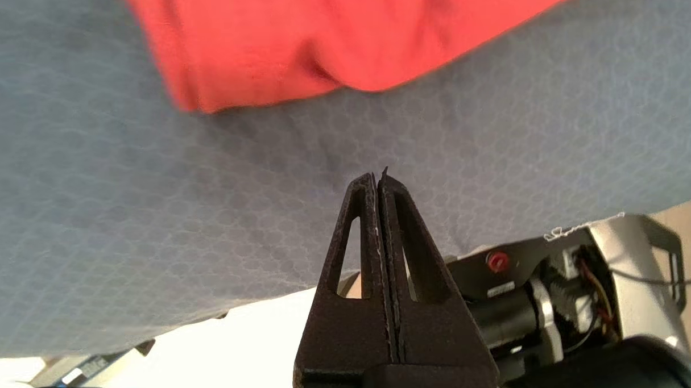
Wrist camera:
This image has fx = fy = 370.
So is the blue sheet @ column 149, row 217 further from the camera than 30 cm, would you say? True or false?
false
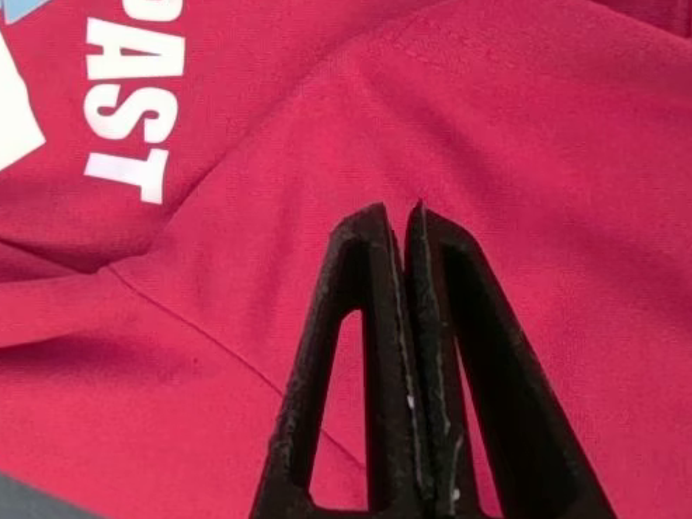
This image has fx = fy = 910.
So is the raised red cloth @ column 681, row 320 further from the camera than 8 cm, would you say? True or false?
true
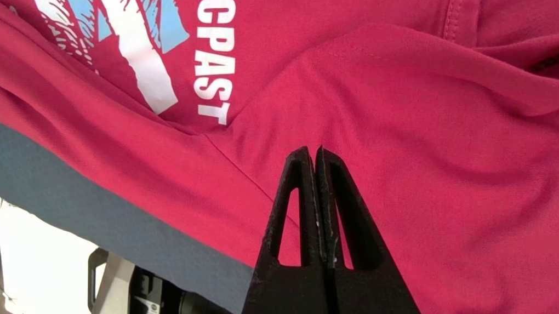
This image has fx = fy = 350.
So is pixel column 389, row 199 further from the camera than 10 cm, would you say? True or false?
true
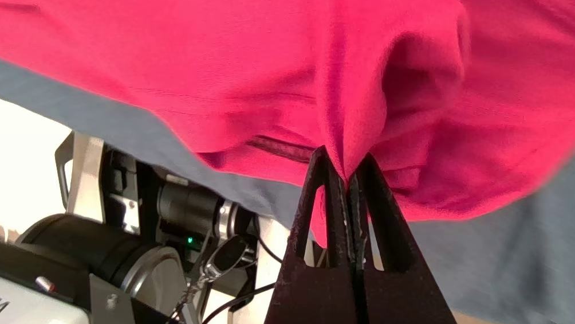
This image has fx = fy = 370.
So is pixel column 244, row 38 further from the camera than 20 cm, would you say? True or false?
false
